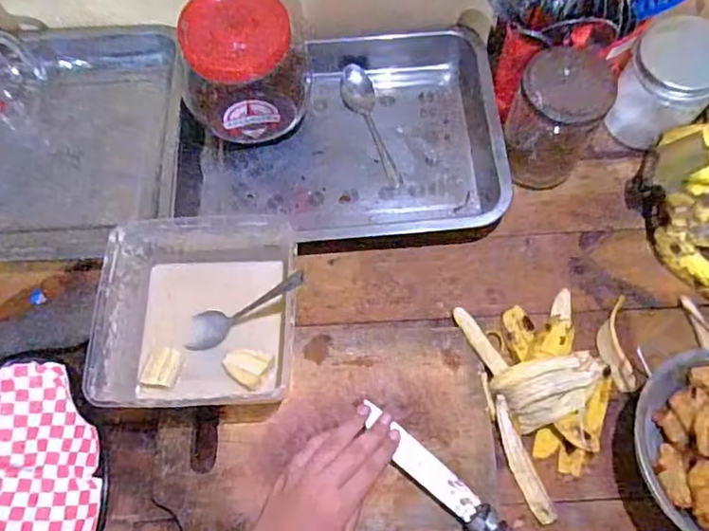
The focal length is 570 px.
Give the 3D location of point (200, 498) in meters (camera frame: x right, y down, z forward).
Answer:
(-0.133, 0.201, 0.497)

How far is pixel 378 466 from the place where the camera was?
0.473m

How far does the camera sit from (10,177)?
2.071ft

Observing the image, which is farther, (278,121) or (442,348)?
(278,121)

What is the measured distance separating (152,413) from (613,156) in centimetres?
53.8

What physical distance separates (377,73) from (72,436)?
498mm

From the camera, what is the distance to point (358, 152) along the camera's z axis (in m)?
0.636

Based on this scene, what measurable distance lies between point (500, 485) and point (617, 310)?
0.654 feet

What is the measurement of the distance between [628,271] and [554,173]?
0.125 meters

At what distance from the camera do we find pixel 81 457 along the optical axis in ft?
1.686

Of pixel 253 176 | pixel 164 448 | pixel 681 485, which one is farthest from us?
pixel 253 176

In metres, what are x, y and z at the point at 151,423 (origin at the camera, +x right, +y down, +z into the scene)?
(-0.186, 0.144, 0.525)

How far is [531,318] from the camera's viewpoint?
566mm

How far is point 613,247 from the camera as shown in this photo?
0.585m

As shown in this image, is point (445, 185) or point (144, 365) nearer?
point (144, 365)

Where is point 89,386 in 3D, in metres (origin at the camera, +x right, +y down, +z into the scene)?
(-0.214, 0.098, 0.465)

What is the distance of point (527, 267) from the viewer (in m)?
0.583

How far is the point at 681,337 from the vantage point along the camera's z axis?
21.69 inches

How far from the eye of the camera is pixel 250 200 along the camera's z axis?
2.027 ft

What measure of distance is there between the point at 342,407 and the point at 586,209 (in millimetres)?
321

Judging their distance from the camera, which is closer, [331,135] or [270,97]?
[270,97]

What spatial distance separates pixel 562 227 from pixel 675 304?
5.16 inches

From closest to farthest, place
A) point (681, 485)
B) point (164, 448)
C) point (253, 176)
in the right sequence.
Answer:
1. point (681, 485)
2. point (164, 448)
3. point (253, 176)
